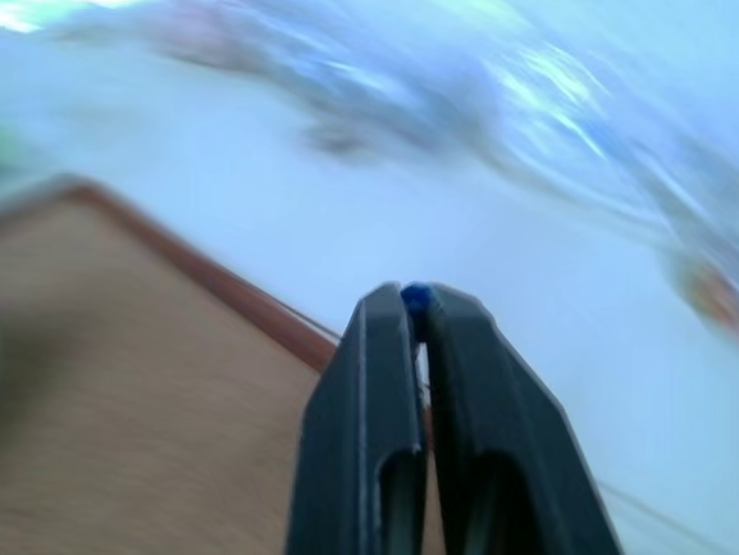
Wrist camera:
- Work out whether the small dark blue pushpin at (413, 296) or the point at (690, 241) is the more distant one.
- The point at (690, 241)
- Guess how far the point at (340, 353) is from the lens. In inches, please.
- 3.0 inches
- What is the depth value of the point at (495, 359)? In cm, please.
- 6.9 centimeters
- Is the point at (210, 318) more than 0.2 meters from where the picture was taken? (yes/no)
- Yes
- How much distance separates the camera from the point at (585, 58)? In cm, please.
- 37.4 centimeters
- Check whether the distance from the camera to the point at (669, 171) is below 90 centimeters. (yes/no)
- Yes
